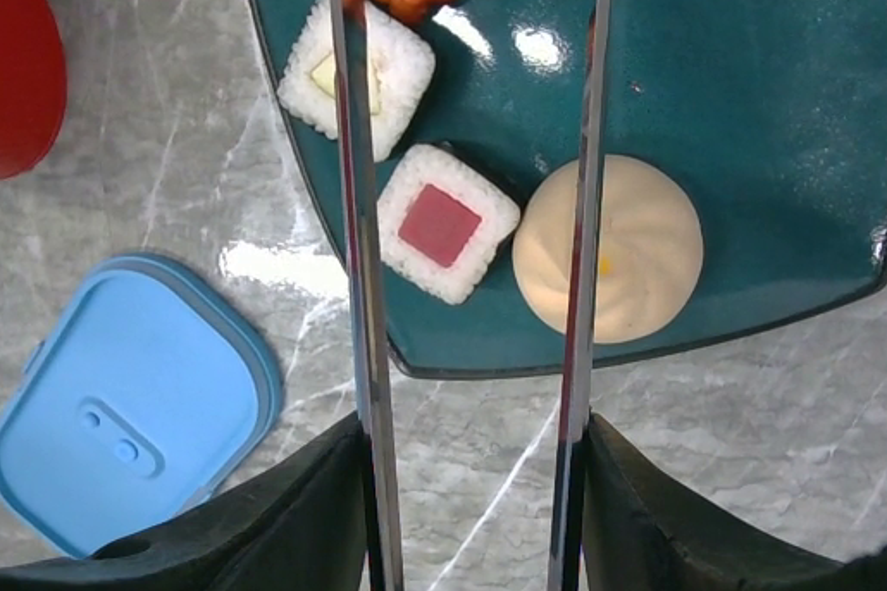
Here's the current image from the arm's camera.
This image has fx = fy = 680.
the dark teal plate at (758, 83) left/right of gripper: right
fingertip closer (the red cup or the beige ball): the beige ball
the dark teal plate z-depth: 19.8 cm
